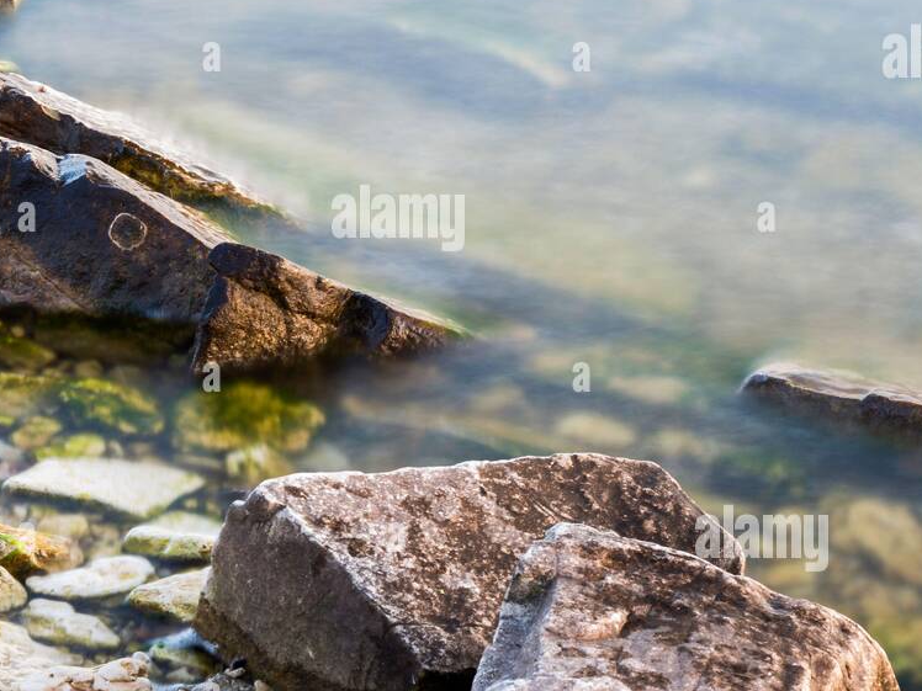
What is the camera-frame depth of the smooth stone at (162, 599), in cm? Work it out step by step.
Edges: (127, 595), (201, 595)
Physical span across the view ≈ 26.7 cm
Span in the image = 201 − 127 = 74 px
Focal length ≈ 1450 px
Distance = focal length × physical span ÷ span in the image = 1450 × 26.7 ÷ 74 = 523.2 cm
